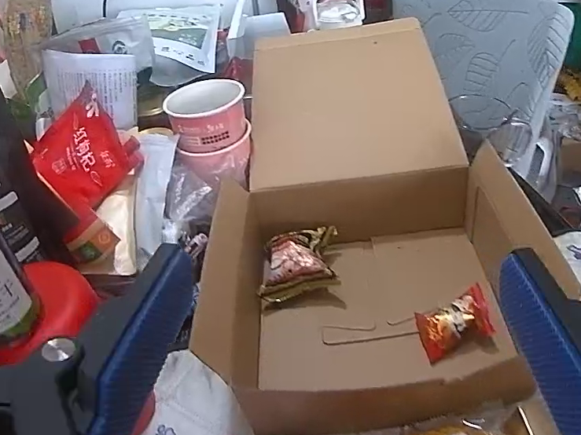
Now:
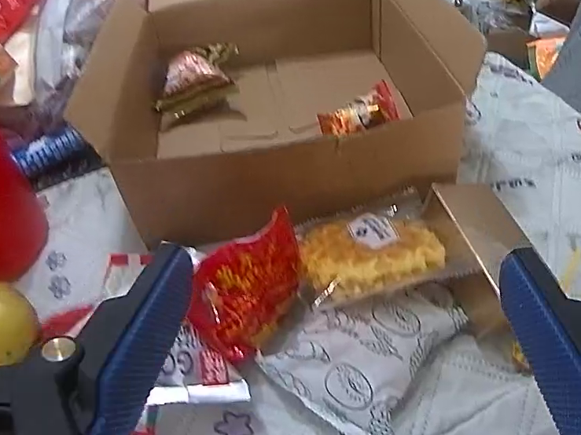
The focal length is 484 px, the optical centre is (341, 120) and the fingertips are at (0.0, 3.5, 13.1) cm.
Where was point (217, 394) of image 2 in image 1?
out of view
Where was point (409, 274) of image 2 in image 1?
out of view
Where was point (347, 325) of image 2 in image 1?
out of view
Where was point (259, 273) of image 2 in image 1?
out of view
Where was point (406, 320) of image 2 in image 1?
out of view
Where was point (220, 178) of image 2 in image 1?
[333, 403]
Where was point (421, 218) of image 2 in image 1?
[505, 431]
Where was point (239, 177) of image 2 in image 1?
[350, 402]
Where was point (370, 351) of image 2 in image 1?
out of view
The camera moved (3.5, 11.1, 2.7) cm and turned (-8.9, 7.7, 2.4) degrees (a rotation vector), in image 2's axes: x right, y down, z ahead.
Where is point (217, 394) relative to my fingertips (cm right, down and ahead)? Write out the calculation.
In image 1: out of view, so can't triangulate
Depth ~ 20.7 cm
Right of the camera ~ -6.2 cm
Down from the camera ~ 13.6 cm
From the fingertips = (right, down, depth) - fingertips = (-6.2, 13.6, 20.7) - (0.0, 3.5, 13.1) = (-6.2, 10.1, 7.6) cm
Between the fingers? no
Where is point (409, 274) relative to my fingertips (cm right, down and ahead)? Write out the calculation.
In image 1: out of view, so can't triangulate
Depth ~ 24.1 cm
Right of the camera ~ 3.5 cm
Down from the camera ~ 8.0 cm
From the fingertips = (right, down, depth) - fingertips = (3.5, 8.0, 24.1) - (0.0, 3.5, 13.1) = (3.5, 4.5, 11.0) cm
Between the fingers? no
